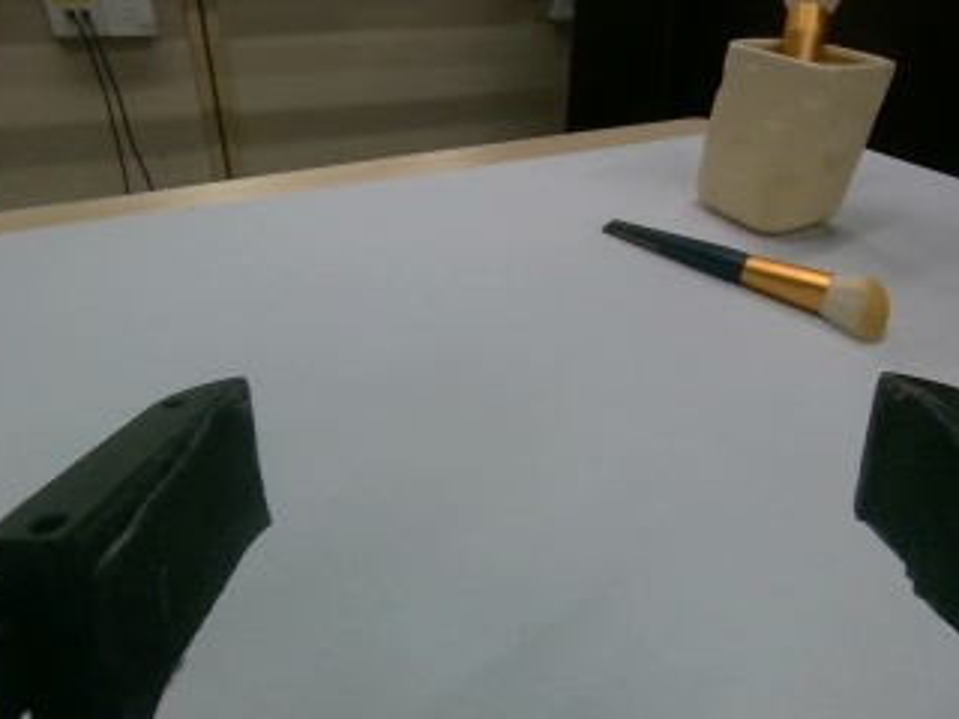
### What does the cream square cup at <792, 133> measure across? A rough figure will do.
~10 centimeters.

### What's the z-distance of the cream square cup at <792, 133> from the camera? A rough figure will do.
~39 centimeters.

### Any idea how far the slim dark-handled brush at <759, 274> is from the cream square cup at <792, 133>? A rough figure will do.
~10 centimeters.

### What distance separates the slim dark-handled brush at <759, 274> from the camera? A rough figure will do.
~36 centimeters.

